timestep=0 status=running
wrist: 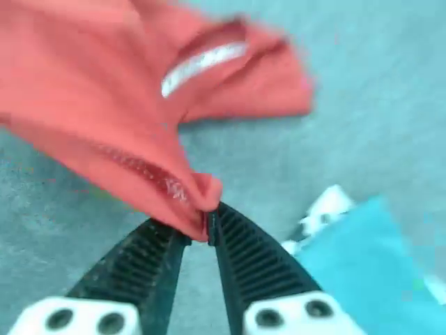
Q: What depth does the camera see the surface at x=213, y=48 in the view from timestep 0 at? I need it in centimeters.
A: About 27.0 centimeters
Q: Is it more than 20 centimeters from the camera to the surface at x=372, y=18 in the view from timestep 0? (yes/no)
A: Yes
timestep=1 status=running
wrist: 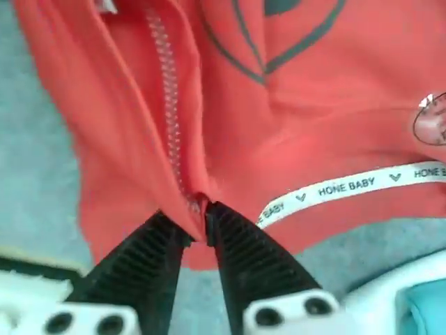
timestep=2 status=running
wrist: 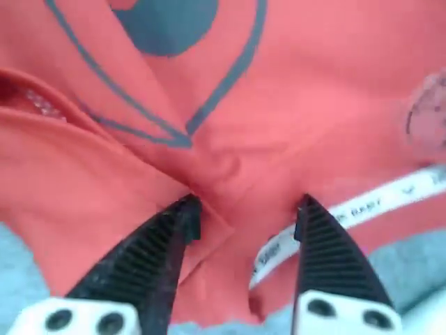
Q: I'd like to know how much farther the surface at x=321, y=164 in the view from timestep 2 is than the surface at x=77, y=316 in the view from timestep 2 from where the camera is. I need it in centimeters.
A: About 5.1 centimeters
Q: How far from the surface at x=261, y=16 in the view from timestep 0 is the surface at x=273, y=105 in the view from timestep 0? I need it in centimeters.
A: About 8.5 centimeters
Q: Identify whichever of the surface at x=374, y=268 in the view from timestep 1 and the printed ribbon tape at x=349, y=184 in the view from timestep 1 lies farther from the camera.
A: The surface at x=374, y=268 in the view from timestep 1
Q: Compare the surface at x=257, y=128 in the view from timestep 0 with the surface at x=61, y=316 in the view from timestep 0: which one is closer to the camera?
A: The surface at x=61, y=316 in the view from timestep 0
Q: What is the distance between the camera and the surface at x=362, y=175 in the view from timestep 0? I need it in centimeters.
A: About 32.2 centimeters
